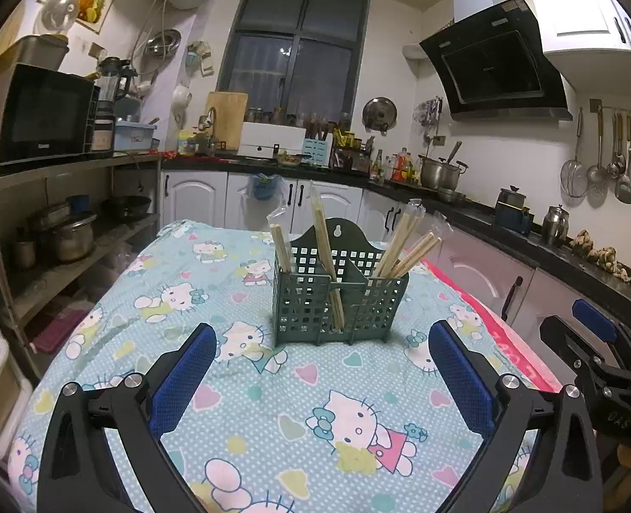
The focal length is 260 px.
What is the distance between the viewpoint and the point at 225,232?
2.433ft

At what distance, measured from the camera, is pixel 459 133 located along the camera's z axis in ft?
4.633

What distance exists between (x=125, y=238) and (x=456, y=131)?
2.054 metres

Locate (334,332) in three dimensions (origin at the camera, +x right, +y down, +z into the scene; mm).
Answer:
(27, 107, 355)

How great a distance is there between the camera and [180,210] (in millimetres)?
1409

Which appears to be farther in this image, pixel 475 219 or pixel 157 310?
pixel 475 219

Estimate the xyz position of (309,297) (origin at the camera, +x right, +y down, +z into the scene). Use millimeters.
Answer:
(-7, 51, 322)

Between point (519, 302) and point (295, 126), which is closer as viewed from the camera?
point (519, 302)

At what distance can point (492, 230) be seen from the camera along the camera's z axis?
0.604 metres

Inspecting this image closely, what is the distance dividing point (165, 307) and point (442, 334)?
1.286 feet

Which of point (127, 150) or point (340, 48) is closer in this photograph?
point (127, 150)

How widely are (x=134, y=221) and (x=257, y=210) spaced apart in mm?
725

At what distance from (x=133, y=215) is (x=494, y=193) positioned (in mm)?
1941

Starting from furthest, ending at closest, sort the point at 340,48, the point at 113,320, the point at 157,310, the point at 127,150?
the point at 340,48
the point at 127,150
the point at 157,310
the point at 113,320

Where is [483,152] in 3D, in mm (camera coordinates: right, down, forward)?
(989, -615, 1213)

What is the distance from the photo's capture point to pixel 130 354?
24.8 cm

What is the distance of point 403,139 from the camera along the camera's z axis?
6.537 feet

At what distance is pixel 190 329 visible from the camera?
12.79 inches

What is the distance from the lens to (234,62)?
1700mm

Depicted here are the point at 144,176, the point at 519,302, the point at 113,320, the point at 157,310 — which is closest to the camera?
the point at 113,320

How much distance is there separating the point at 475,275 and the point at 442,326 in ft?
2.352

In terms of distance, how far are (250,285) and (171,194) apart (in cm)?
122.7

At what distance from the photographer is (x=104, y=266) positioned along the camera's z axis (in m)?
0.887
